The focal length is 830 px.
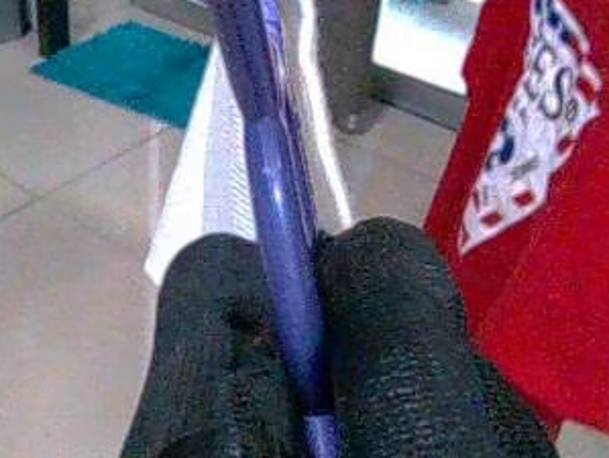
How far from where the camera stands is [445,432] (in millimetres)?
62

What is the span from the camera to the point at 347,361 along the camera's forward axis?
0.234 feet

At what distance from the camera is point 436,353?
6.9cm

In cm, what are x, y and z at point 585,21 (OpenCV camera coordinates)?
(16.2, -12.0, 48.3)

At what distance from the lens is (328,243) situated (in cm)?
9.2

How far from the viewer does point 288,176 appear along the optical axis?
0.08m

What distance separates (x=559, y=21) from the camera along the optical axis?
0.53 meters

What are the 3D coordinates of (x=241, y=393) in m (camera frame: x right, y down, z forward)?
(-0.005, 0.014, 0.069)

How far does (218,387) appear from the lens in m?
0.07

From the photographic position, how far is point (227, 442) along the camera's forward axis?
0.06 metres
